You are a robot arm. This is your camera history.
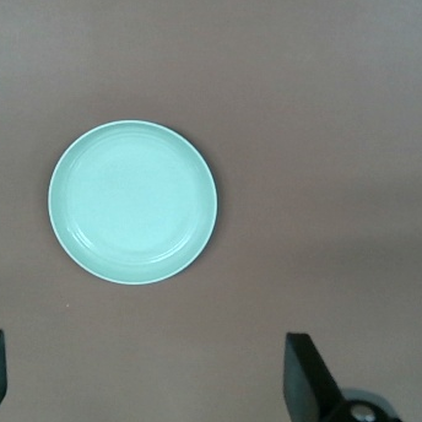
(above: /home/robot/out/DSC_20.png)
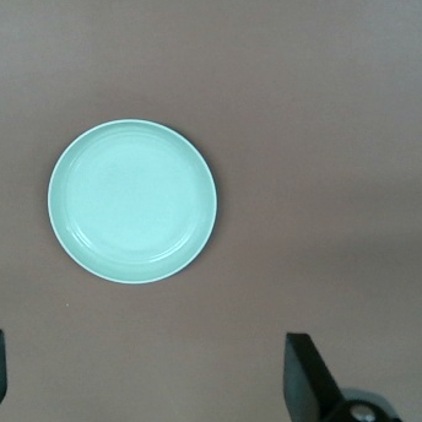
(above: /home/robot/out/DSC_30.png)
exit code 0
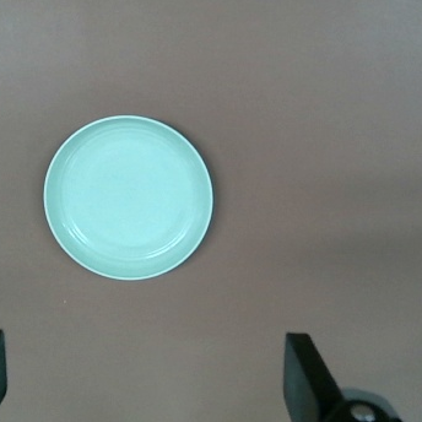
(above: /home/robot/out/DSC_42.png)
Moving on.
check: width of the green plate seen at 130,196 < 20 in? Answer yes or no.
yes
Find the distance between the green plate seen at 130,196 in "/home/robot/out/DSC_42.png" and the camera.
~22.7 in
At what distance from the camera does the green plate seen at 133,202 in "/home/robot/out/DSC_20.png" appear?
~22.8 in
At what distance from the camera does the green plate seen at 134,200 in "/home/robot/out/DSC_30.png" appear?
~22.8 in
